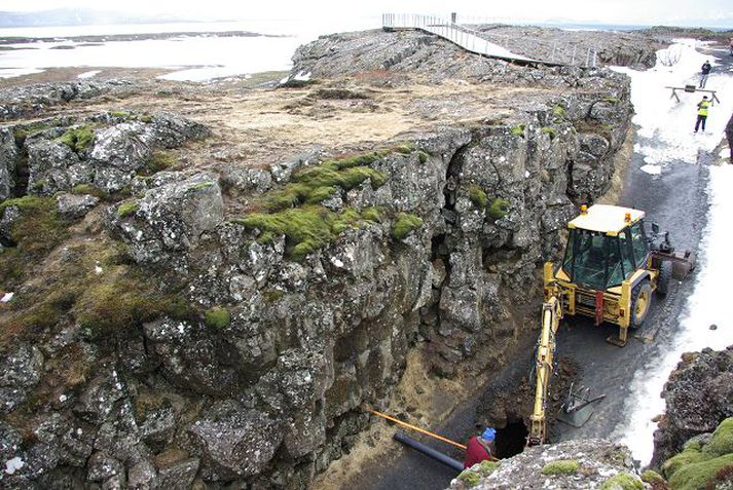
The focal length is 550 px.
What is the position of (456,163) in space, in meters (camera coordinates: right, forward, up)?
(3.74, 22.55, 3.35)

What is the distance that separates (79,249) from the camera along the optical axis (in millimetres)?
15039

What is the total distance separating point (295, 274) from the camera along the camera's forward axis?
1518 centimetres

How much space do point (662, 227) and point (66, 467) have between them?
30.1 m

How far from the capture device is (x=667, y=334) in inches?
864

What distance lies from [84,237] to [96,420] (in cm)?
547

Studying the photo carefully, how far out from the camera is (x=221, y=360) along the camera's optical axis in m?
14.4

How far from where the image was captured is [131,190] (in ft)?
56.0

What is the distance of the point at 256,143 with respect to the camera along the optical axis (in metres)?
21.8

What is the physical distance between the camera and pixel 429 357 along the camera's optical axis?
21.3 m

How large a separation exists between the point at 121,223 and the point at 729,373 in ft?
53.7

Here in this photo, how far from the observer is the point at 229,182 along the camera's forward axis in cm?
1731

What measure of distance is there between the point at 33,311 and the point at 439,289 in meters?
14.1

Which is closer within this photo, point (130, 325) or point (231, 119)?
point (130, 325)

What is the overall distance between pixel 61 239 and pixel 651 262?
894 inches

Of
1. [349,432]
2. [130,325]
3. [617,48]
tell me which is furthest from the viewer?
[617,48]

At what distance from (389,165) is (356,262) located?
466cm

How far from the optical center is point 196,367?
559 inches

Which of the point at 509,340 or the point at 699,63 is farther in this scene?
the point at 699,63

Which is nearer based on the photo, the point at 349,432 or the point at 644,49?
the point at 349,432

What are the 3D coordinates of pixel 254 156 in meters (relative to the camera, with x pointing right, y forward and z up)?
(-4.08, 19.89, 3.22)

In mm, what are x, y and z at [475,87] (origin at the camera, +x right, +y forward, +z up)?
(7123, 35688, 10282)

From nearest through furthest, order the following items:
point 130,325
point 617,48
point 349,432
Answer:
point 130,325, point 349,432, point 617,48
